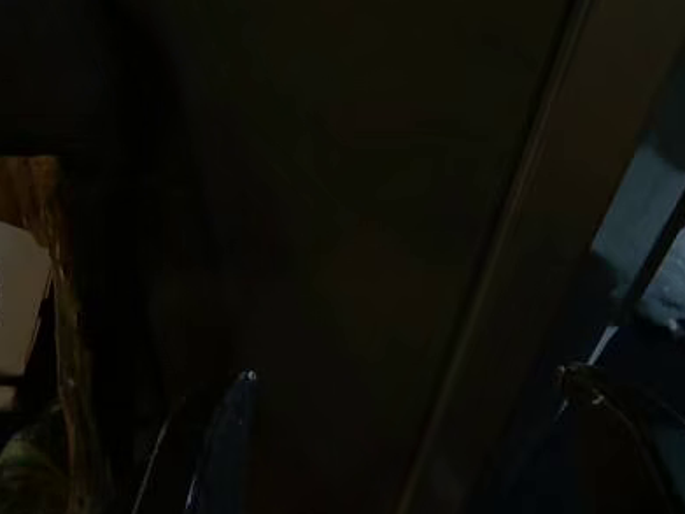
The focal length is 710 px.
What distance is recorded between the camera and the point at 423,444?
55.7 cm

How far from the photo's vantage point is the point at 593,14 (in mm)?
319

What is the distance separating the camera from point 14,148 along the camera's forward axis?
0.476 meters

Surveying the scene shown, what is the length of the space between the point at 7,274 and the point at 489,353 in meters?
0.310

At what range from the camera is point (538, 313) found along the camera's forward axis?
42.6 centimetres

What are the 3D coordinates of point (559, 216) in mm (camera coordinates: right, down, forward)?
(118, -22, 387)

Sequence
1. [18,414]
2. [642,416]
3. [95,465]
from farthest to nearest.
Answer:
[18,414] > [95,465] > [642,416]

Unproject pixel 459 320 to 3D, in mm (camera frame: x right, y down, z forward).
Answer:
(78, 42, 468)

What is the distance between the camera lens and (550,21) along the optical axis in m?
0.336

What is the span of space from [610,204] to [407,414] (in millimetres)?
252

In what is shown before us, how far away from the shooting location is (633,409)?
0.089m

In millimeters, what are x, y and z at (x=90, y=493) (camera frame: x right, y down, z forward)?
(-110, 103, 307)

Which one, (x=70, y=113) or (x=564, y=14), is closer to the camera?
(x=564, y=14)

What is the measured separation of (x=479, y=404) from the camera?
0.497 m

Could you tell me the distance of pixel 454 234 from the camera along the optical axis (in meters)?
0.438

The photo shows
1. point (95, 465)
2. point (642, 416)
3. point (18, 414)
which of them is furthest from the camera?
point (18, 414)

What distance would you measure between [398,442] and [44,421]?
281mm

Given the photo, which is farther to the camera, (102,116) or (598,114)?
(102,116)

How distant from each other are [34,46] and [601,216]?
36.1cm

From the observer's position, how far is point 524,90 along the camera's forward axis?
1.194 feet

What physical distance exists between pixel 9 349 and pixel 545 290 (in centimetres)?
32.5

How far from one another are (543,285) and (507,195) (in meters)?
0.058

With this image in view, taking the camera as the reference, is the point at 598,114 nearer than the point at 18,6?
Yes
